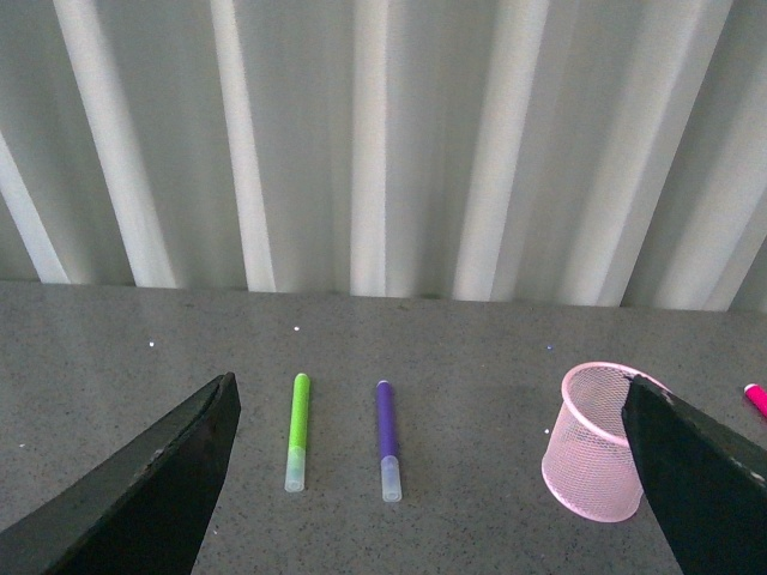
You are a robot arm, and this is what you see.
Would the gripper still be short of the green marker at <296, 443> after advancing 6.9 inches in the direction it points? yes
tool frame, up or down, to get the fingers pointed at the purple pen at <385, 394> down
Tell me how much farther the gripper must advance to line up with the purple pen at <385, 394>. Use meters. approx. 0.292 meters
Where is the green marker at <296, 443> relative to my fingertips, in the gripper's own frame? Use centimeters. 8.7 centimeters left, then 26.2 centimeters down, then 22.8 centimeters forward
